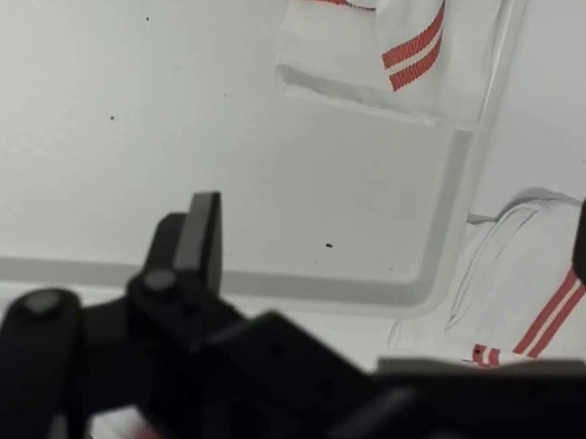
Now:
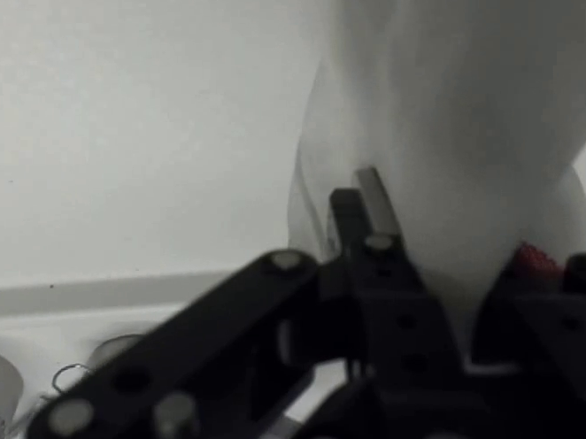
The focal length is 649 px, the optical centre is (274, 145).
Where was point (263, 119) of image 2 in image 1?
[60, 125]
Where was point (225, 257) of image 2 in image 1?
[8, 246]
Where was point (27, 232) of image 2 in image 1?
out of view
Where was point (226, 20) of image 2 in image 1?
[35, 35]
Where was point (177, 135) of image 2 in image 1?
out of view
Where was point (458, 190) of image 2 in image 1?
moved
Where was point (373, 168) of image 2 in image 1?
moved
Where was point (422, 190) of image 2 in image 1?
moved
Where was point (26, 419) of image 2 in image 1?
out of view
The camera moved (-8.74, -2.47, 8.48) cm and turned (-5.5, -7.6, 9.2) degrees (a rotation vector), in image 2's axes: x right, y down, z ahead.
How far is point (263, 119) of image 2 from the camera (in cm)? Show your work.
Match in image 1: (60, 125)
Lens distortion: small
Corrected for the turn = (60, 125) rotated by (5.5, 7.6, -9.2) degrees = (146, 91)
Parallax in x = 146 - 263 = -117 px
Pixels from centre = 146 - 274 = -128 px
Depth = (focal length · move right - pixels from centre · move ahead) / parallax = (649 · (-8.74) - (-128) · 8.48) / (-117) = (-5672.26 - (-1085.44)) / (-117) = -4586.82 / (-117) = 39.2 cm
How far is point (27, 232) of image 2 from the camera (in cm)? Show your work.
Match in image 1: out of view, so can't triangulate
Estimated depth ≈ 43.3 cm
